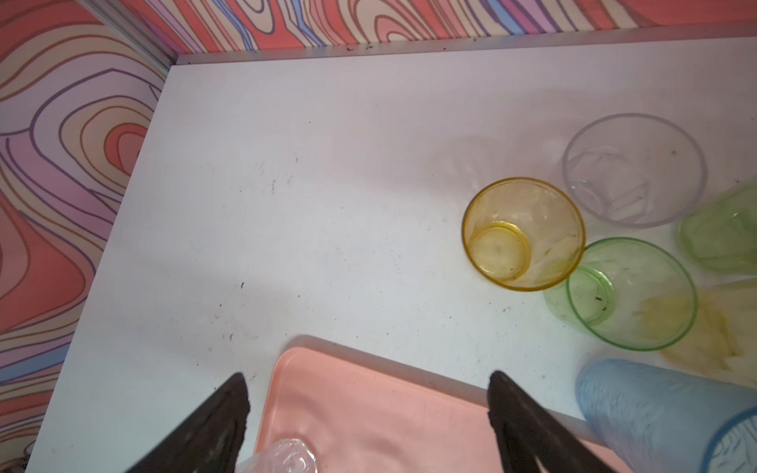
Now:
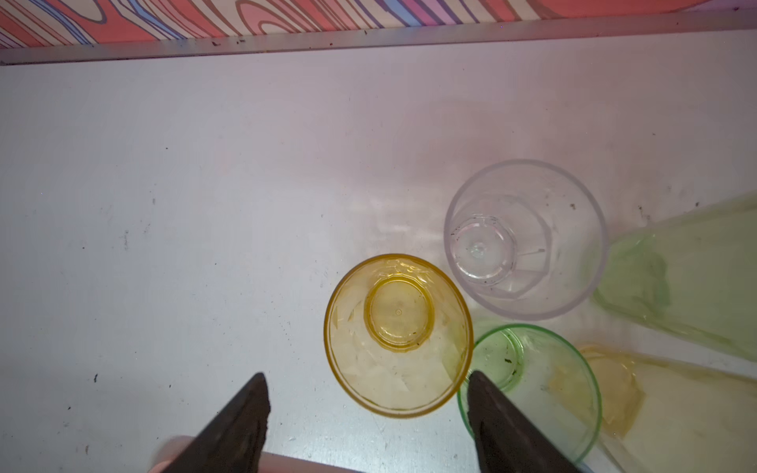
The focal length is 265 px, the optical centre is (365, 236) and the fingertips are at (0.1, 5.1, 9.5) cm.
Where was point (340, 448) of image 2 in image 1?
[437, 359]
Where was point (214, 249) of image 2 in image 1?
[341, 197]
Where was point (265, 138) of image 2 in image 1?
[387, 117]
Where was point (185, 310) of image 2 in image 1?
[315, 240]
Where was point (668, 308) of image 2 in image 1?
out of view
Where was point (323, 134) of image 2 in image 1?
[436, 115]
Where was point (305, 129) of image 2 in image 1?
[420, 111]
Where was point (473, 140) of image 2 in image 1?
[570, 120]
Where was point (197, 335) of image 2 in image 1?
[323, 260]
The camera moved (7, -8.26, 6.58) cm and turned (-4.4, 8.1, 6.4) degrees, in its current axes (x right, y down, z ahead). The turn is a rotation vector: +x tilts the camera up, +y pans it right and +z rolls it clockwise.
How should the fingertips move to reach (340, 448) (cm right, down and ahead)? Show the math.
Same point in image 1: (437, 359)
Lens distortion: small
Corrected for the turn = (437, 359) rotated by (4.4, -8.1, -6.4) degrees = (408, 326)
Shift in y = 326 - 448 = -122 px
Pixels from centre = 326 - 236 = 90 px
Depth = (focal length * move down - pixels from centre * move ahead) / shift = (265 * (-8.26) - 90 * 6.58) / (-122) = (-2188.9 - 592.2) / (-122) = -2781.1 / (-122) = 22.8 cm
Right of the camera ≈ -2.1 cm
Down from the camera ≈ 17.1 cm
Offset = (right, down, depth) - fingertips = (-2.1, 17.1, 22.8) - (0.1, 5.1, 9.5) = (-2.2, 12.0, 13.3) cm
Between the fingers? no
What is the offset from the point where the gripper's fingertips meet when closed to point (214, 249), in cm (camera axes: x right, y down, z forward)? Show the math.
Same point in image 1: (341, 197)
Lens distortion: small
Corrected for the turn = (341, 197) rotated by (4.4, -8.1, -6.4) degrees = (296, 180)
Shift in x = 296 - 214 = 82 px
Pixels from centre = 296 - 365 = -69 px
Depth = (focal length * move right - pixels from centre * move ahead) / shift = (265 * 7 - (-69) * 6.58) / 82 = (1855 - (-454.02)) / 82 = 2309.02 / 82 = 28.2 cm
Right of the camera = (x - centre x) * depth / focal length = (214 - 365) * 28.2 / 265 = -16.1 cm
Down from the camera = (y - centre y) * depth / focal length = (249 - 236) * 28.2 / 265 = 1.4 cm
Offset = (right, down, depth) - fingertips = (-16.1, 1.4, 28.2) - (0.1, 5.1, 9.5) = (-16.2, -3.7, 18.7) cm
Between the fingers? no
